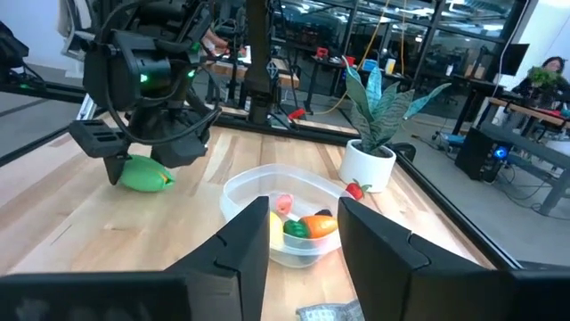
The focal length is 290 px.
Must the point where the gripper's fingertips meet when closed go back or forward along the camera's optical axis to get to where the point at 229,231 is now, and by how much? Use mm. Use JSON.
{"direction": "back", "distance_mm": 33}

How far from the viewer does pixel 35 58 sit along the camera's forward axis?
326.9cm

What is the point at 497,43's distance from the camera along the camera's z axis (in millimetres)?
3750

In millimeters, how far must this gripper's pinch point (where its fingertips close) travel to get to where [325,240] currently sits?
249

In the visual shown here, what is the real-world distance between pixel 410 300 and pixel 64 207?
426 mm

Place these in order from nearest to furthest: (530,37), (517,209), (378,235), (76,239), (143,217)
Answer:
(378,235) < (76,239) < (143,217) < (517,209) < (530,37)

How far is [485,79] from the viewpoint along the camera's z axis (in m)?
3.646

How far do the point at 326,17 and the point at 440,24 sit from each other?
159.6 centimetres

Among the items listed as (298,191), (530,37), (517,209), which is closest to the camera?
(298,191)

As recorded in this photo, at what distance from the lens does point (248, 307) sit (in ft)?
0.222

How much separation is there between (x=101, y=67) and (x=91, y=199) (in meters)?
0.192

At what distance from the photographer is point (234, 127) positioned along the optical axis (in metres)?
0.734

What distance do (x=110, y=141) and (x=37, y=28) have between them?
3978 mm

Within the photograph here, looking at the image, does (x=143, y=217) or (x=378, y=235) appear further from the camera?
(x=143, y=217)

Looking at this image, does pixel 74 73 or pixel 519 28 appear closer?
pixel 74 73

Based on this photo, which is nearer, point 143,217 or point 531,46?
point 143,217

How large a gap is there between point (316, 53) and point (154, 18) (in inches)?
158.30

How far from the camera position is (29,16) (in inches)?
121.28

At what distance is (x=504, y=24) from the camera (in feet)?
12.645

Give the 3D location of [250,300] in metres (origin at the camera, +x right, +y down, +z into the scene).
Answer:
(-0.008, 0.034, 0.070)

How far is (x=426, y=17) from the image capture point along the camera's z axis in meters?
3.893

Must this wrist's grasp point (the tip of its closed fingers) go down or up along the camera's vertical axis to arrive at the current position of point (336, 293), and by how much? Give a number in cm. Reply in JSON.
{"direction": "down", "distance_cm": 13.2}

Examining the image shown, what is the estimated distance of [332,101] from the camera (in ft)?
14.569

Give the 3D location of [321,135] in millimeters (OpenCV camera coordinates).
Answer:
(102, -62, 776)

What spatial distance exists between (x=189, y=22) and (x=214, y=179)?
257 millimetres

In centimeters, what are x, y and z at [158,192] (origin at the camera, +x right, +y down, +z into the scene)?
(-18.6, 4.9, 42.9)

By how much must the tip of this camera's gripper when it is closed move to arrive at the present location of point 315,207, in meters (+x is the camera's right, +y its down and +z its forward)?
(0.041, 0.060, 0.362)
